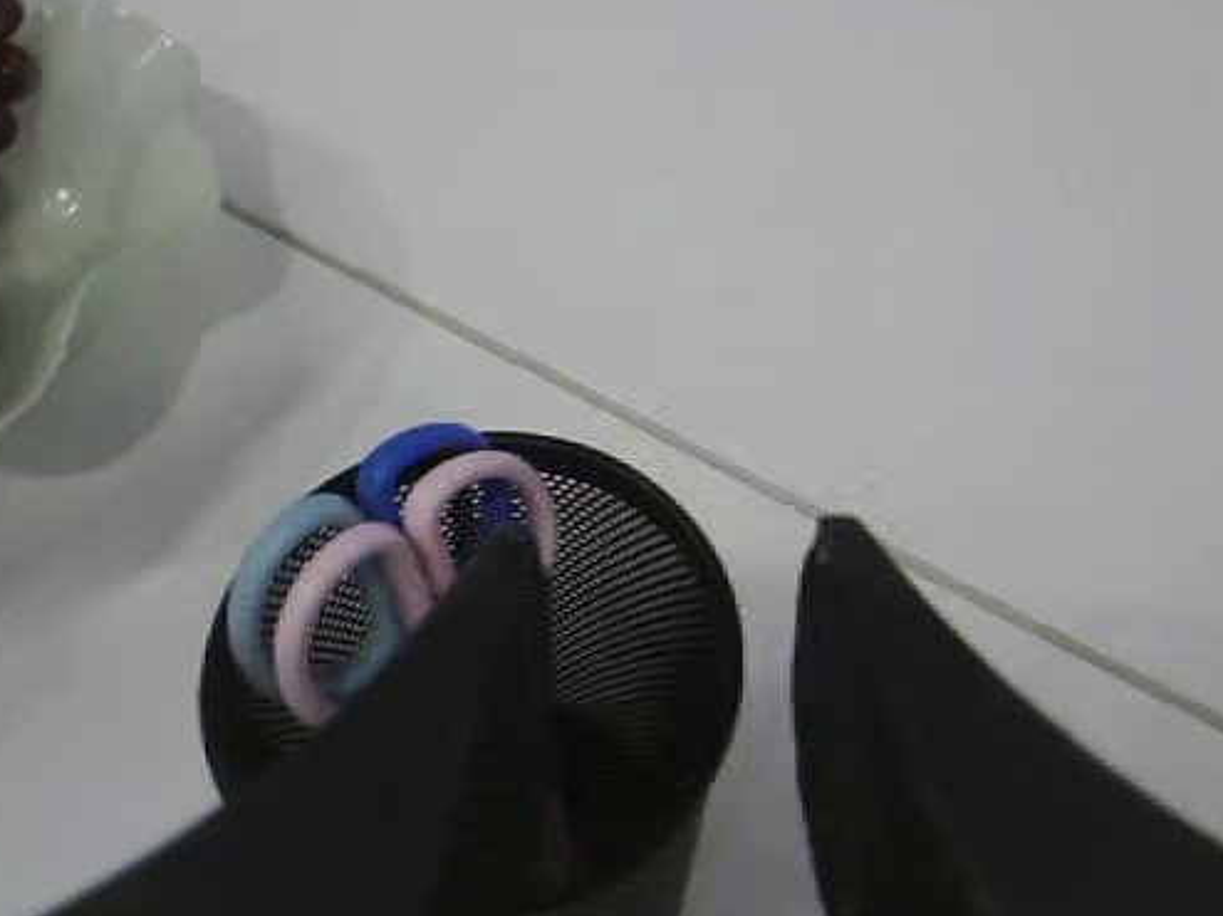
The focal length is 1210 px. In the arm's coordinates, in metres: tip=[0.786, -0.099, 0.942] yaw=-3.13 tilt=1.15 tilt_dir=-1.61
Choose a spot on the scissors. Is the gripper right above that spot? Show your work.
Scissors: pixel (394, 548)
Going straight down, the gripper lands at: (607, 826)
Error right in the picture ~ -0.035 m
Error up in the picture ~ 0.034 m
Picture right, in the arm's axes = (cos(yaw), sin(yaw)) = (cos(-3.13), sin(-3.13)) = (-1.000, -0.012)
Picture up, in the arm's axes = (-sin(yaw), cos(yaw)) = (0.012, -1.000)
Move = error right * picture right + error up * picture up = -0.035 * (-1.000, -0.012) + 0.034 * (0.012, -1.000) = (0.035, -0.034) m
New position = tip + move = (0.786, -0.099) + (0.035, -0.034) = (0.821, -0.133) m
Distance to move = sqrt(0.035**2 + (-0.034)**2) = 0.049 m
Lined up (within 0.02 m)? 0.049 >= 0.02, so no
